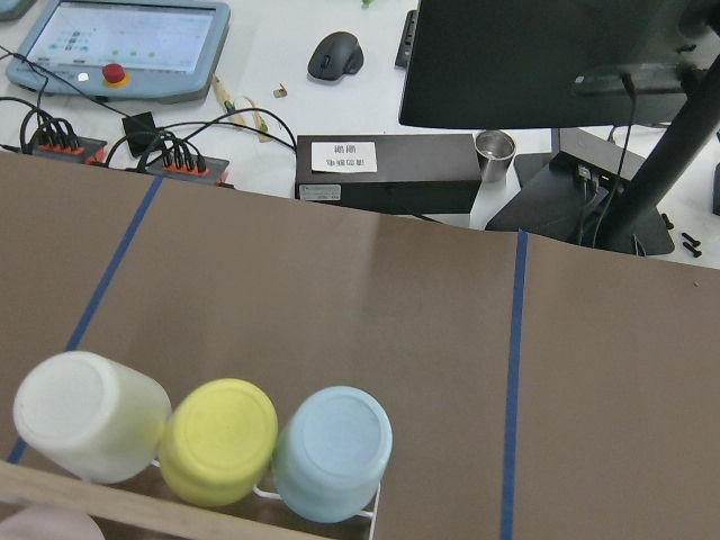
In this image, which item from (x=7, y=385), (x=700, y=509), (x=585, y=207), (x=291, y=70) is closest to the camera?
(x=700, y=509)

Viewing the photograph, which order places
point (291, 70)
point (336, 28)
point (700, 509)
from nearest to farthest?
1. point (700, 509)
2. point (291, 70)
3. point (336, 28)

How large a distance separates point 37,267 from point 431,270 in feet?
1.281

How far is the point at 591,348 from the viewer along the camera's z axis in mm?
490

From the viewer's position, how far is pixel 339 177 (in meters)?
0.629

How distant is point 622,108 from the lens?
57.3cm

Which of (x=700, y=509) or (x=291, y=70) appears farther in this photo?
(x=291, y=70)

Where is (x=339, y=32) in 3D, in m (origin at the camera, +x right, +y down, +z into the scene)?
(-0.035, -0.375, 0.825)

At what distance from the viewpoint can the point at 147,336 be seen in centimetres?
47.9

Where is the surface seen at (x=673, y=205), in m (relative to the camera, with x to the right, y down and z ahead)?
(0.427, -0.086, 0.711)

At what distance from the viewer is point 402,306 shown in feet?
1.657

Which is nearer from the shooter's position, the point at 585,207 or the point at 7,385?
the point at 7,385

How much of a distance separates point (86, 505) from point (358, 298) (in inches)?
11.81

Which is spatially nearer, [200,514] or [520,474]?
[200,514]

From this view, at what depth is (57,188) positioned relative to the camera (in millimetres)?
561

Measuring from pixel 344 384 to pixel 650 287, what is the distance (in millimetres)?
324

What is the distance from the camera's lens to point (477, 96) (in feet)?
1.783

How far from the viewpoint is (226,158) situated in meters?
0.726

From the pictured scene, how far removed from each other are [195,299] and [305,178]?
209 millimetres

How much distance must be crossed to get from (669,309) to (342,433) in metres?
0.391

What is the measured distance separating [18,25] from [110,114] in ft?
0.954

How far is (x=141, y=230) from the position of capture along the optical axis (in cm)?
53.8

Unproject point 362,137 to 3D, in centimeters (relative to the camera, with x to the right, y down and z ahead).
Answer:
(0.2, -16.7, 66.3)
